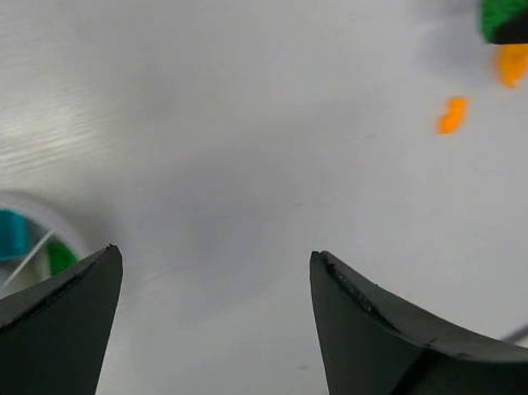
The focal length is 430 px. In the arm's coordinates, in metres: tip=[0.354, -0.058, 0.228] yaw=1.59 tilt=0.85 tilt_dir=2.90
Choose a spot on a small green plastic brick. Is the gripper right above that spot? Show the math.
Small green plastic brick: pixel (502, 6)
Going straight down, the gripper lands at: (152, 209)
Offset right in the picture ≈ 0.236 m
Offset up in the picture ≈ 0.153 m
Picture right, in the arm's axes = (cos(yaw), sin(yaw)) = (cos(1.59), sin(1.59)) = (-0.019, 1.000)
Picture up, in the arm's axes = (-sin(yaw), cos(yaw)) = (-1.000, -0.019)
Move = offset right * picture right + offset up * picture up = 0.236 * (-0.019, 1.000) + 0.153 * (-1.000, -0.019) = (-0.157, 0.233) m
Goal = tip + move = (0.354, -0.058) + (-0.157, 0.233) = (0.197, 0.175) m
Length of the move = sqrt((-0.157)^2 + 0.233^2) = 0.281 m
Lined up (within 0.02 m)? 0.281 >= 0.02, so no
